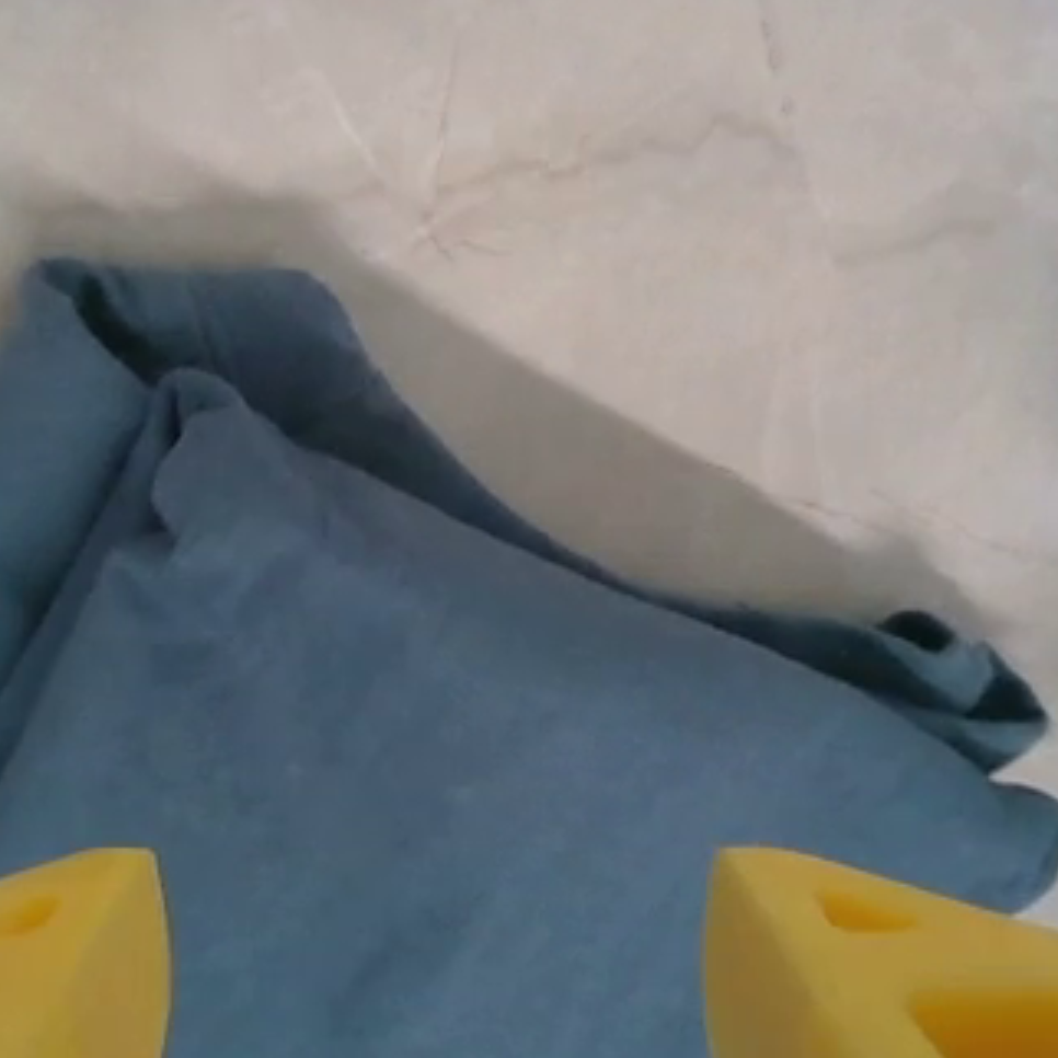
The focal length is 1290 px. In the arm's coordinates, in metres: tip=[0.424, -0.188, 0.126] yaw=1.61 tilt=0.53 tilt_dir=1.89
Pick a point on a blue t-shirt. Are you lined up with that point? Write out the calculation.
Blue t-shirt: pixel (445, 859)
Going straight down, the gripper lands at: (69, 499)
Offset right in the picture ≈ 0.053 m
Offset up in the picture ≈ -0.071 m
Picture right, in the arm's axes = (cos(yaw), sin(yaw)) = (cos(1.61), sin(1.61)) = (-0.039, 0.999)
Picture up, in the arm's axes = (-sin(yaw), cos(yaw)) = (-0.999, -0.039)
Move = offset right × picture right + offset up × picture up = 0.053 × (-0.039, 0.999) + (-0.071) × (-0.999, -0.039) = (0.069, 0.056) m
Target = tip + move = (0.424, -0.188) + (0.069, 0.056) = (0.493, -0.132) m
Length of the move = √(0.069² + 0.056²) = 0.089 m
Lined up (within 0.02 m)? 0.089 ≥ 0.02, so no
